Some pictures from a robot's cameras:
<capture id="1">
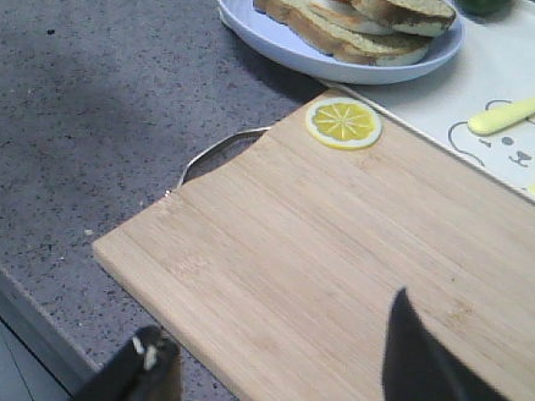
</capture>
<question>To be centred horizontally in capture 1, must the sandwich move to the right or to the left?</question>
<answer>left</answer>
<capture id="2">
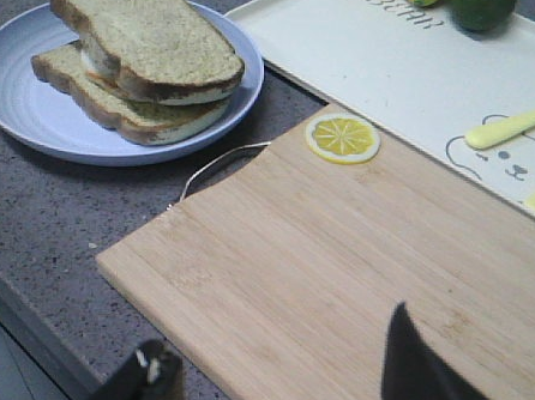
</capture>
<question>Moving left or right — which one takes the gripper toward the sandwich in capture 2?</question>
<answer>left</answer>
